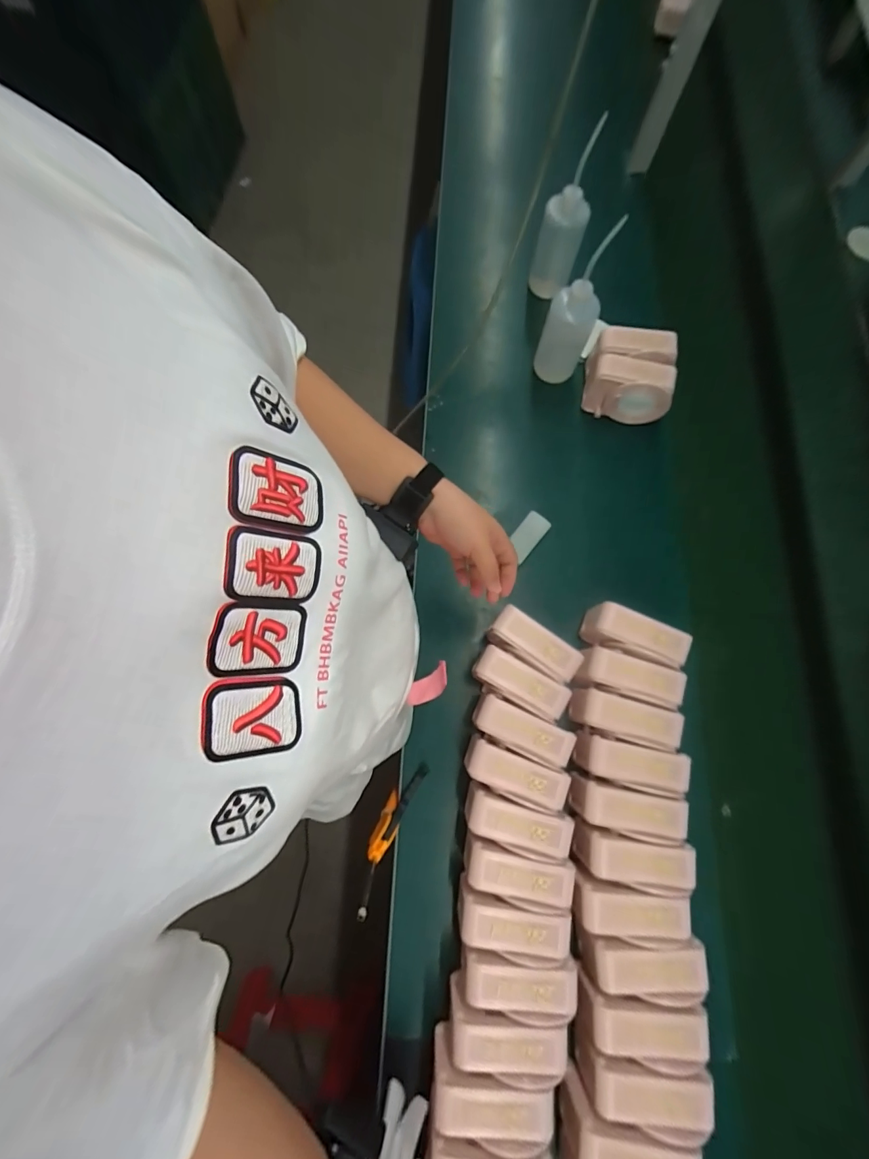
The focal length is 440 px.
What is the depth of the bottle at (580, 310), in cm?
69.8
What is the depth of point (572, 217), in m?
0.716
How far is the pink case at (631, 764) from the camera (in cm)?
57.2
